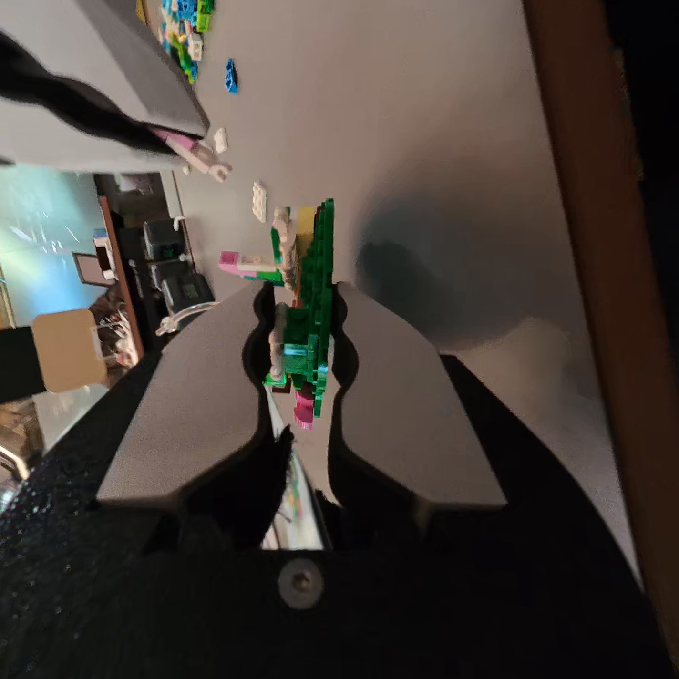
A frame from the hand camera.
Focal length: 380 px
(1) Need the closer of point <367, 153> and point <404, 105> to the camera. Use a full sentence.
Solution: Weighing point <367, 153> against point <404, 105> for camera distance, the nearer is point <404, 105>.
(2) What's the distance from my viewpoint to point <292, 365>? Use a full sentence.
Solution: The scene depth at point <292, 365> is 14.3 cm.
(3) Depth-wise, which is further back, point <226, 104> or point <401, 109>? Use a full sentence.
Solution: When point <226, 104> and point <401, 109> are compared by camera distance, the farther is point <226, 104>.
